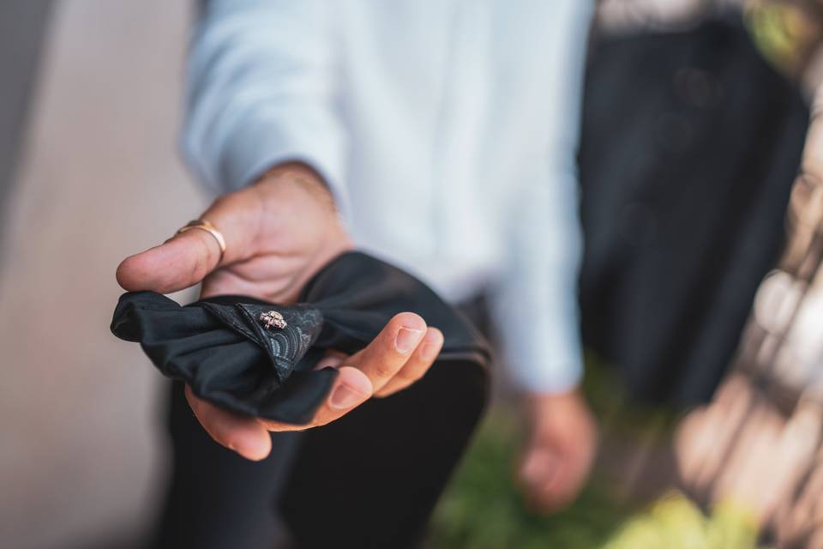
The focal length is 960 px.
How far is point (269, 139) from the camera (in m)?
0.620
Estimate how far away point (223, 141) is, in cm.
65.2
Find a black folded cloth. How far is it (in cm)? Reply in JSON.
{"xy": [289, 350], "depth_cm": 45.4}
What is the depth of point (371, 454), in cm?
57.6
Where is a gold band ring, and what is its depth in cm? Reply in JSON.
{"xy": [207, 229], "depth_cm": 49.9}
